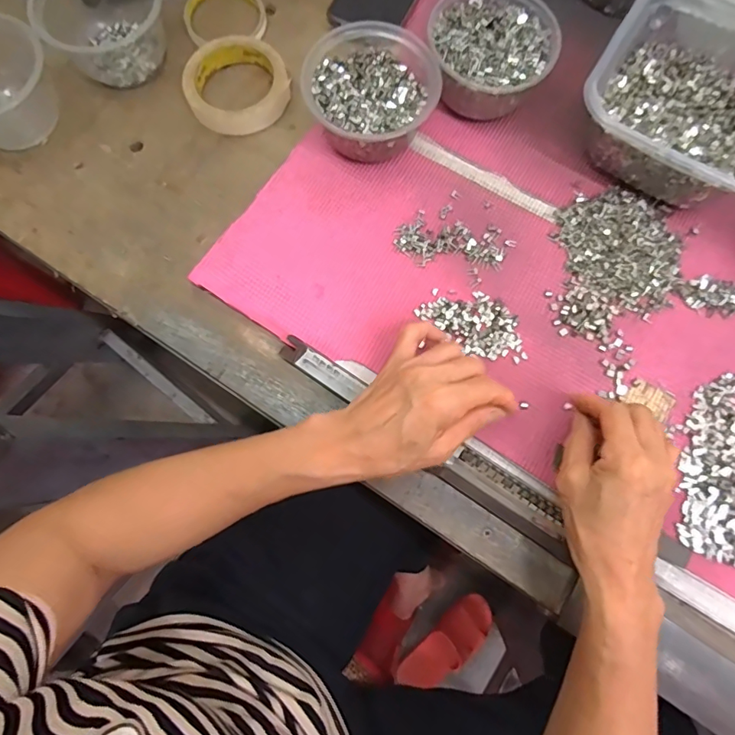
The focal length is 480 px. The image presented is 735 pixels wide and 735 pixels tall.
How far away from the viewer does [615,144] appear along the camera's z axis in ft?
1.310

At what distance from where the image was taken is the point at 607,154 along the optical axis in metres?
0.412

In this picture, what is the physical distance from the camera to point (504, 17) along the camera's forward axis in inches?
16.80

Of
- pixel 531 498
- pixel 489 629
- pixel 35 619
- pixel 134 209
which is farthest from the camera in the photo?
pixel 489 629

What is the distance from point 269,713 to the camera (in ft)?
1.225

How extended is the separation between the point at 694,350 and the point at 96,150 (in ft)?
1.889

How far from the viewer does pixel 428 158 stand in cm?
44.6

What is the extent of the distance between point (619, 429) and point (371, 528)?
1.157 ft

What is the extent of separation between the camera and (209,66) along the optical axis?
0.471 metres

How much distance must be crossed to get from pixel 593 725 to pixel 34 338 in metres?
0.911

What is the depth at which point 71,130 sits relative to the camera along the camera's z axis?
0.465m

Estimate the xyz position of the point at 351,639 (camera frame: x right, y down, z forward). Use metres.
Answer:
(-0.019, 0.319, 0.567)

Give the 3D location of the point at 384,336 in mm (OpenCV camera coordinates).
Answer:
(14, -27, 406)

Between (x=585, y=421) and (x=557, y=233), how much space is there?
0.174 m

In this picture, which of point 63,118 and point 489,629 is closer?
point 63,118

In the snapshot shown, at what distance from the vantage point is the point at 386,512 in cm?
59.3

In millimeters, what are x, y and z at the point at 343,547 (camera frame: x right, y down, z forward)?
(-28, 216, 577)

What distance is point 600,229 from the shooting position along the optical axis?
16.48 inches

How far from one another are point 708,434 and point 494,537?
19.1 centimetres

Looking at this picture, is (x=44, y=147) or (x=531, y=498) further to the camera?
(x=44, y=147)

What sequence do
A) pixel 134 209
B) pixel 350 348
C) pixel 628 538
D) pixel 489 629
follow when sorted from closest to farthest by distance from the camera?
pixel 628 538, pixel 350 348, pixel 134 209, pixel 489 629

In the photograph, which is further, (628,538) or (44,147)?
(44,147)

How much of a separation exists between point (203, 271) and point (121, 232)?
0.322 ft
